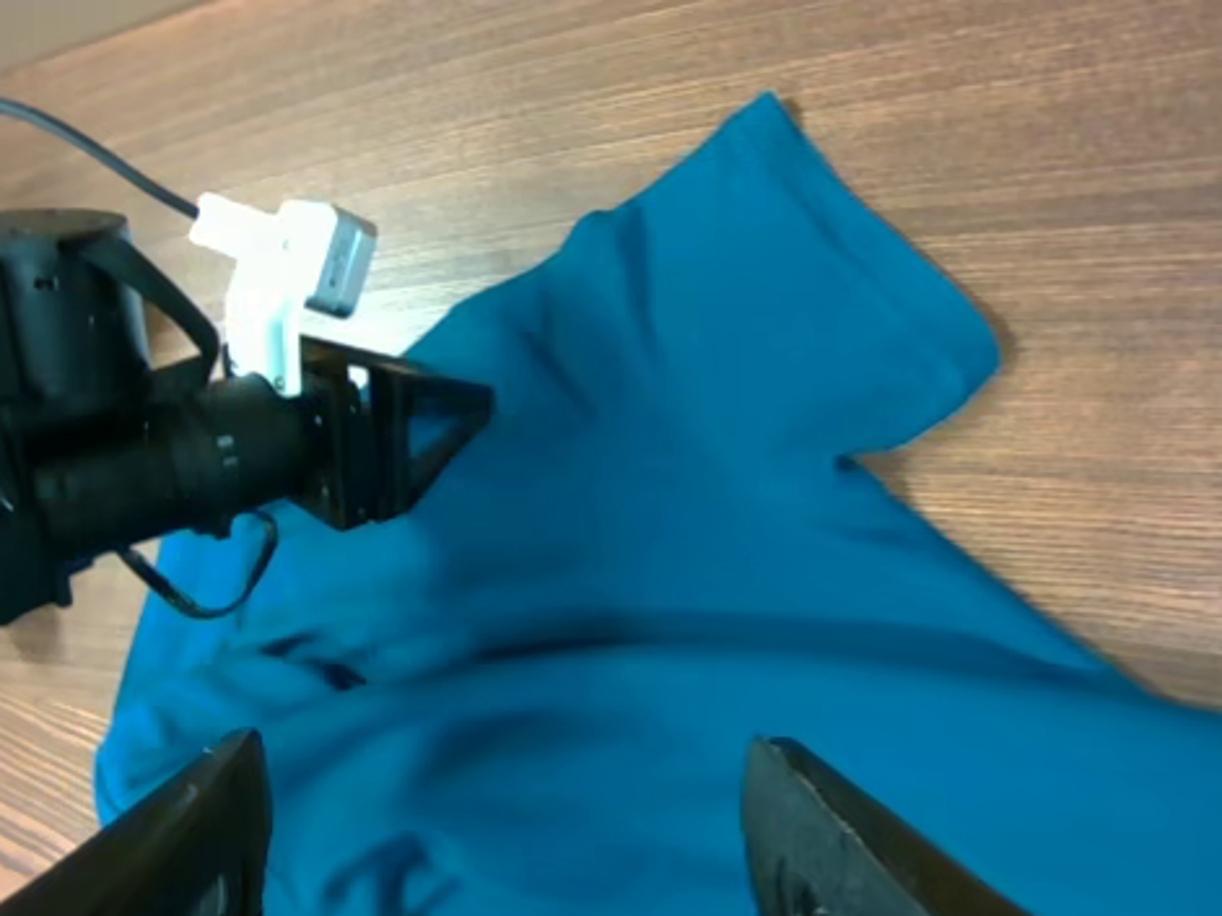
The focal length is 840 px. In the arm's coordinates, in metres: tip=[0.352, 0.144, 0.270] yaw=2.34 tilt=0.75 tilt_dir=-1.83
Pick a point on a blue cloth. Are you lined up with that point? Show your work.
Blue cloth: at (655, 592)
Spot straight below the gripper: (819, 674)
Error right in the image ~ -0.070 m
Error up in the image ~ 0.034 m
Image right, in the arm's axes = (cos(yaw), sin(yaw)) = (cos(2.34), sin(2.34)) = (-0.696, 0.718)
Image up, in the arm's axes = (-sin(yaw), cos(yaw)) = (-0.718, -0.696)
Move = error right * image right + error up * image up = -0.070 * (-0.696, 0.718) + 0.034 * (-0.718, -0.696) = (0.024, -0.074) m
New position = tip + move = (0.352, 0.144) + (0.024, -0.074) = (0.376, 0.070) m
Distance to move = sqrt(0.024**2 + (-0.074)**2) = 0.078 m
Lined up (within 0.02 m)? 0.078 >= 0.02, so no
